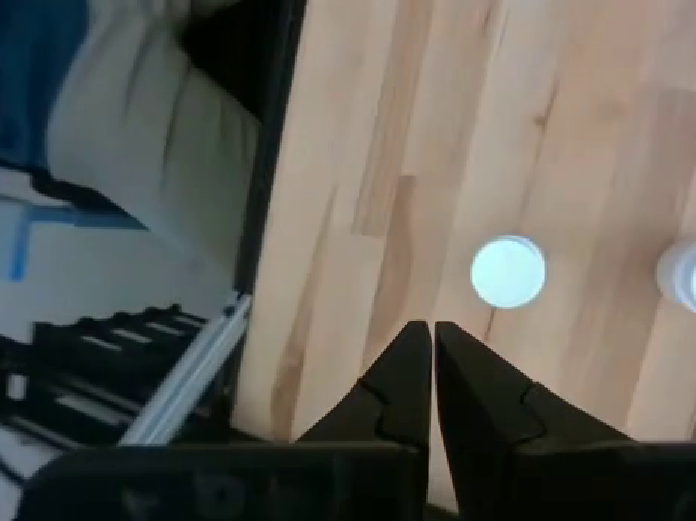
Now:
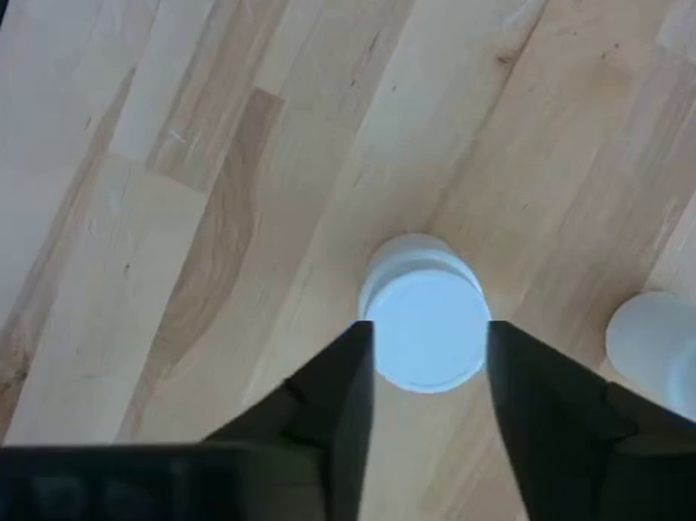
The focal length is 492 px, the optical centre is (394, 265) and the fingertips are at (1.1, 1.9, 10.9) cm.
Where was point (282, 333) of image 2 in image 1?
[439, 313]
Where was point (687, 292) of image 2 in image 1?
out of view
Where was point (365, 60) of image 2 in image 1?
[457, 146]
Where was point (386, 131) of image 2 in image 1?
[477, 183]
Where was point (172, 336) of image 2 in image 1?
[377, 325]
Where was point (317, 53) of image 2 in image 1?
[430, 147]
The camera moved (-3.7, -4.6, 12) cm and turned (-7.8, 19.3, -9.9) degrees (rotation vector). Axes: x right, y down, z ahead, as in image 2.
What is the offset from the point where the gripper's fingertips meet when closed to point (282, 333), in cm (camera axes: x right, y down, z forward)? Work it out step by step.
In image 1: (439, 313)
Lens distortion: small
Without the rotation = (439, 313) rotated by (7.8, -19.3, 9.9) degrees = (268, 238)
Disparity in y = 238 − 333 = -95 px
Pixels from centre = 238 − 265 = -27 px
Depth = (focal length × move down − pixels from centre × move ahead) / disparity = (492 × (-4.6) − (-27) × 12) / (-95) = (-2263.2 − (-324)) / (-95) = -1939.2 / (-95) = 20.4 cm
Right of the camera = (x − centre x) × depth / focal length = (282 − 394) × 20.4 / 492 = -4.6 cm
Down from the camera = (y − centre y) × depth / focal length = (333 − 265) × 20.4 / 492 = 2.8 cm
Offset = (right, down, depth) − fingertips = (-4.6, 2.8, 20.4) − (1.1, 1.9, 10.9) = (-5.7, 0.9, 9.5) cm
Is that point where the fingertips would close? no
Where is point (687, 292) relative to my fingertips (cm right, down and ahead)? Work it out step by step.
In image 1: out of view, so can't triangulate
Estimated depth ≈ 20.2 cm
Right of the camera ≈ 12.2 cm
Down from the camera ≈ 1.1 cm
Offset = (right, down, depth) − fingertips = (12.2, 1.1, 20.2) − (1.1, 1.9, 10.9) = (11.1, -0.8, 9.3) cm
Is that point where the fingertips would close? no
